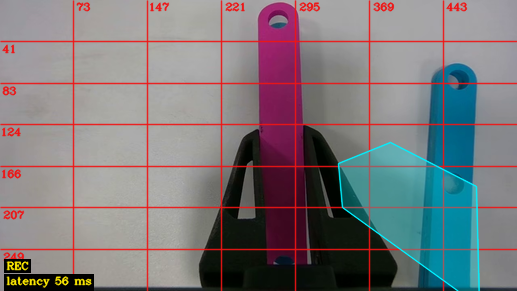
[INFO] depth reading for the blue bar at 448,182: 12.5 centimeters.
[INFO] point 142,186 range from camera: 13.3 centimeters.
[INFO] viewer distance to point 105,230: 13.0 centimeters.
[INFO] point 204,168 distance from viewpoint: 13.3 centimeters.
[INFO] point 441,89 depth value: 12.7 centimeters.
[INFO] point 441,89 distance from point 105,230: 18.0 centimeters.
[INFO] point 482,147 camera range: 13.0 centimeters.
